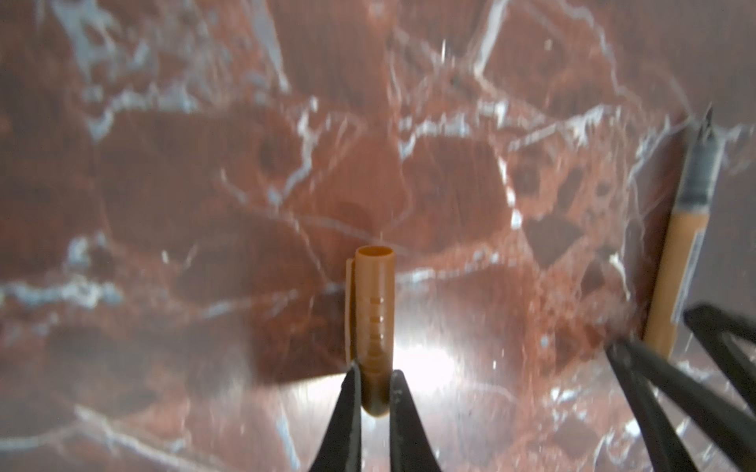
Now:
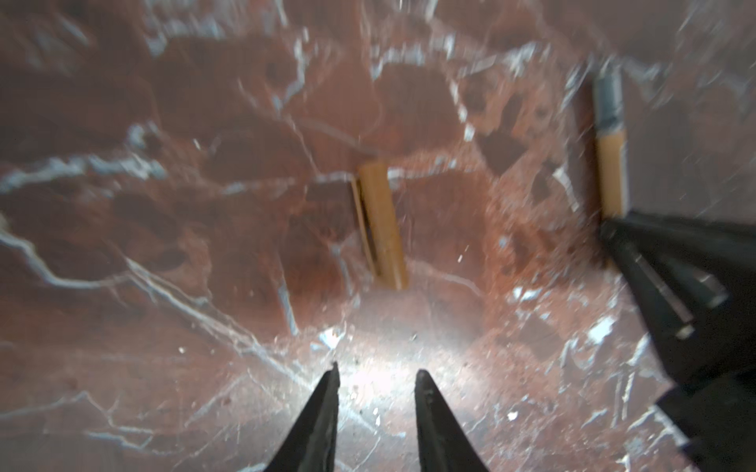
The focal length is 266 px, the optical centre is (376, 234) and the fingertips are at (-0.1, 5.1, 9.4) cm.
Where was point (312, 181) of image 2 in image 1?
[320, 292]
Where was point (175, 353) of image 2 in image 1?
out of view
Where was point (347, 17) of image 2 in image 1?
[371, 79]
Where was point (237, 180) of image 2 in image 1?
[221, 298]
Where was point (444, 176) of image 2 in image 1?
[483, 273]
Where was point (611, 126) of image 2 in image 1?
[694, 205]
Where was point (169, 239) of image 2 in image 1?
[131, 377]
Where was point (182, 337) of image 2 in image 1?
out of view
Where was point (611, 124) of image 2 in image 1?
[696, 203]
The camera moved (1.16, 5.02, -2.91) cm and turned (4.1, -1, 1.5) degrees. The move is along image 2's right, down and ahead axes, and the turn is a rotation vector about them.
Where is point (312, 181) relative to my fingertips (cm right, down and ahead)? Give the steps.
Match in image 1: (320, 292)
Lens distortion: small
Corrected for the turn = (320, 292) rotated by (-4.1, 1, -1.5) degrees = (326, 313)
Shift in y = 313 - 181 = 132 px
Pixels from centre = 313 - 234 = 79 px
Depth = (focal length × move down - pixels from centre × move ahead) / shift = (266 × 5.02 - 79 × (-2.91)) / 132 = (1335.32 - (-229.89)) / 132 = 1565.21 / 132 = 11.9 cm
Right of the camera ≈ -2.9 cm
Down from the camera ≈ -2.2 cm
Offset = (right, down, depth) - fingertips = (-2.9, -2.2, 11.9) - (-0.1, 5.1, 9.4) = (-2.8, -7.3, 2.5) cm
Between the fingers? no
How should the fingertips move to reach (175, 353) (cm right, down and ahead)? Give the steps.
Match in image 1: out of view, so can't triangulate
Depth ≈ 11.8 cm
Right of the camera ≈ -9.0 cm
Down from the camera ≈ 4.9 cm
Offset = (right, down, depth) - fingertips = (-9.0, 4.9, 11.8) - (-0.1, 5.1, 9.4) = (-8.9, -0.2, 2.4) cm
Between the fingers? no
